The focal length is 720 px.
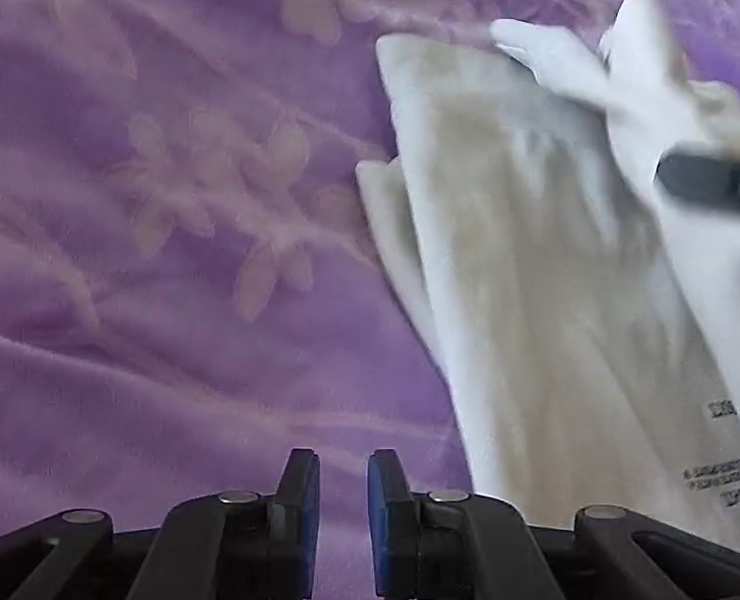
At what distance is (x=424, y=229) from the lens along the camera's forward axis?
0.881ft

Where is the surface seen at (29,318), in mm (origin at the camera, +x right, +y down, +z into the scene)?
(-97, 5, 188)

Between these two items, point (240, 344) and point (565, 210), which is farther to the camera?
point (565, 210)

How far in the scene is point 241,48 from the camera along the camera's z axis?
290mm

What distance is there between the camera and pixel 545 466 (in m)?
0.23

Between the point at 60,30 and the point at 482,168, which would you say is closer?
the point at 60,30

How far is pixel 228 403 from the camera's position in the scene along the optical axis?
8.66 inches

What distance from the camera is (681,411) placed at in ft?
0.91

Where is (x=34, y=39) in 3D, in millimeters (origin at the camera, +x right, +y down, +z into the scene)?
(-120, -93, 224)

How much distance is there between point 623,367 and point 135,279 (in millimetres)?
189

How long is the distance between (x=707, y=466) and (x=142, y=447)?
0.717 ft

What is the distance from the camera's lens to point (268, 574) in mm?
96

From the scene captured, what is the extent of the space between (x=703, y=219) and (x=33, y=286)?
0.674 feet

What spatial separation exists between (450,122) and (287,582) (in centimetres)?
24.2

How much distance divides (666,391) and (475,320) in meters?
0.10

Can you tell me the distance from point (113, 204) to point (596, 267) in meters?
0.20

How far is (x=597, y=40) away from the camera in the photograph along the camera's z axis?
403 millimetres

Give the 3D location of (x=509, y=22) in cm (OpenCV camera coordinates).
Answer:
(7.5, -14.7, 35.4)

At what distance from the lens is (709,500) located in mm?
257

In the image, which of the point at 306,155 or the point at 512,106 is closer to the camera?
the point at 306,155

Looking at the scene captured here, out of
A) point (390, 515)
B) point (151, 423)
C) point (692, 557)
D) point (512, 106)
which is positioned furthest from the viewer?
point (512, 106)

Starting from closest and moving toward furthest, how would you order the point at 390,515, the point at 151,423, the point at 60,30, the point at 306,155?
the point at 390,515 → the point at 151,423 → the point at 60,30 → the point at 306,155

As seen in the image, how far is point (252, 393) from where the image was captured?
0.23 m
